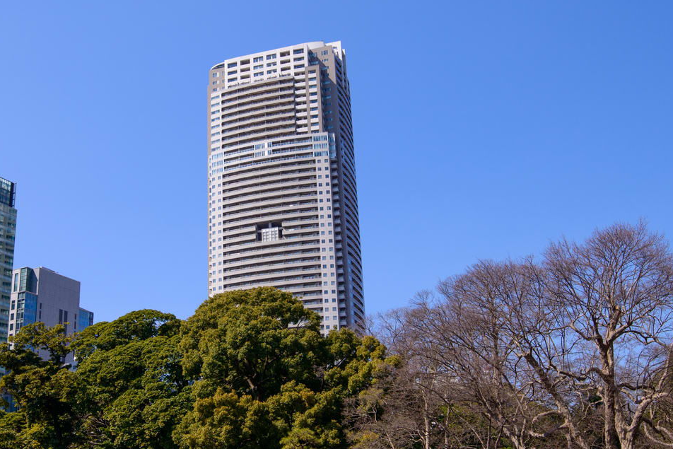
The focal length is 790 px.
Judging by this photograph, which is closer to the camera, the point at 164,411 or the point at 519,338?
the point at 519,338

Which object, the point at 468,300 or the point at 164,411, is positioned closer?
the point at 468,300

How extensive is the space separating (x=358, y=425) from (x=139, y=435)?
1180 cm

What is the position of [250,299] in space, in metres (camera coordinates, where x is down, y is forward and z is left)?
(3.93, 40.59, 4.51)

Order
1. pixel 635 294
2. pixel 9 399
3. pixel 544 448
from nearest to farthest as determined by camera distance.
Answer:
1. pixel 635 294
2. pixel 544 448
3. pixel 9 399

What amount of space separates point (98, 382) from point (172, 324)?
5869 mm

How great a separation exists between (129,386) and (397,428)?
18363mm

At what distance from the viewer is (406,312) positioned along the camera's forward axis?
114ft

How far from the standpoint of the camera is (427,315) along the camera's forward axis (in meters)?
31.2

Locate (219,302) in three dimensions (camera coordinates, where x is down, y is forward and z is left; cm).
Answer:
(417, 4138, 625)

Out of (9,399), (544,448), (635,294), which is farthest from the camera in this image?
(9,399)

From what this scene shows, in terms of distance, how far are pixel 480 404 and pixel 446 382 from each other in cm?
181

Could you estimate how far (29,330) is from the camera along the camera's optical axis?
111 feet

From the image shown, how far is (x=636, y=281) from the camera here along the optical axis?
2589cm

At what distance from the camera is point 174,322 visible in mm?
47696

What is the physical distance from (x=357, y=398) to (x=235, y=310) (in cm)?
850

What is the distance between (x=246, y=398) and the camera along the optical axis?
34.0 m

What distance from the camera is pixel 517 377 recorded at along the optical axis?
28.0 m

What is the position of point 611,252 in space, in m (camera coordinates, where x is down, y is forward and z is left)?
(0.94, 26.23, -8.65)

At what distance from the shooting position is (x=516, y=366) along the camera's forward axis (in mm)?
27900

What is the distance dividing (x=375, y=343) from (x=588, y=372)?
40.1ft

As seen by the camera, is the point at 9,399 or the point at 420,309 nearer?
the point at 420,309

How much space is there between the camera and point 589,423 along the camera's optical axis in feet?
113
